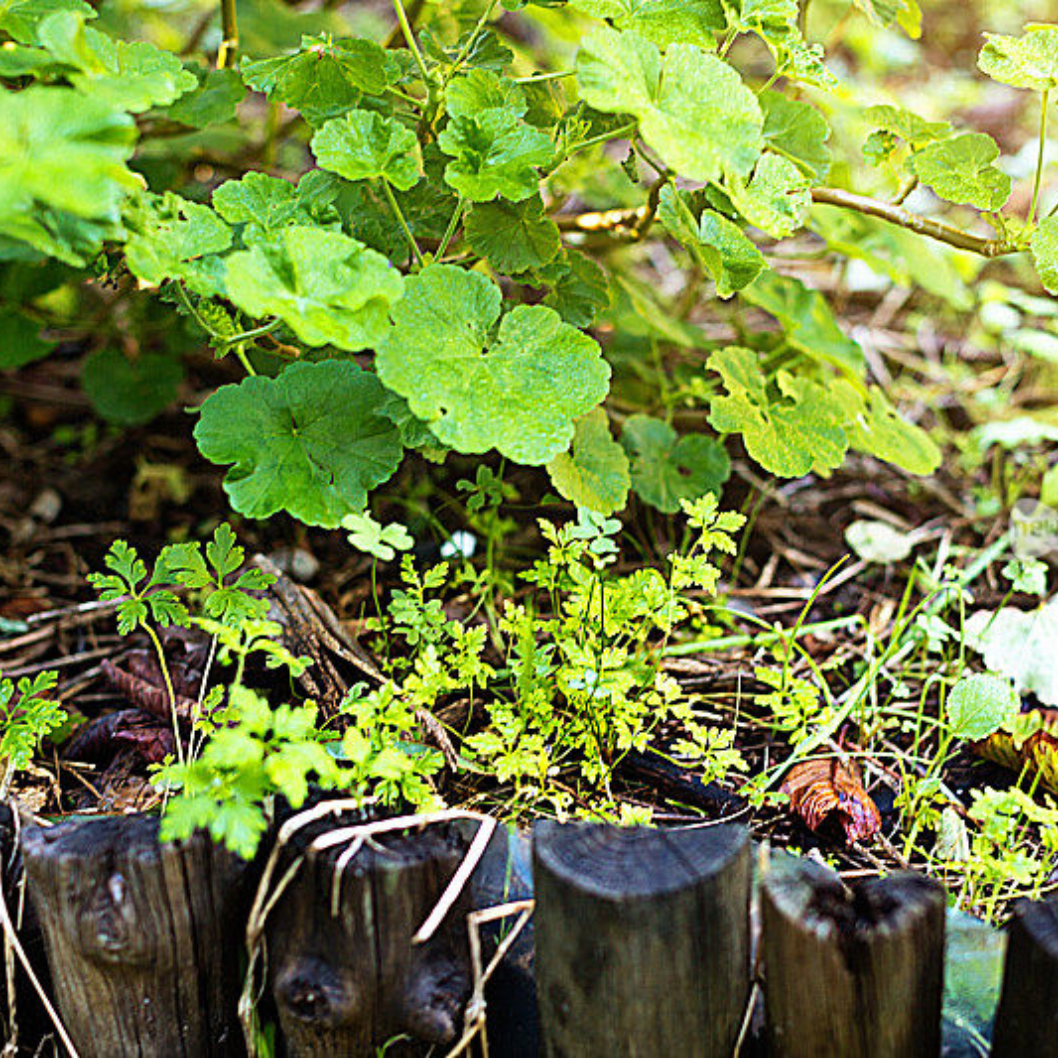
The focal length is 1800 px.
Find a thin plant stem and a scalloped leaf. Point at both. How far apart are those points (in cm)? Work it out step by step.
Thin plant stem: at (1039, 157), depth ≈ 66.8 cm
Scalloped leaf: at (489, 368), depth ≈ 62.2 cm
Offset in the image plane ≈ 21.6 cm
Depth offset = 66.8 - 62.2 = 4.6 cm
Total distance = √(offset in the image plane² + depth offset²) = √(21.6² + 4.6²) = 22.1 cm
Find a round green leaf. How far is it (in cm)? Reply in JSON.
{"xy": [34, 161], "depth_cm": 51.4}
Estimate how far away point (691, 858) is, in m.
0.542
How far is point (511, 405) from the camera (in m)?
0.616
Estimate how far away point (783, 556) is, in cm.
86.1
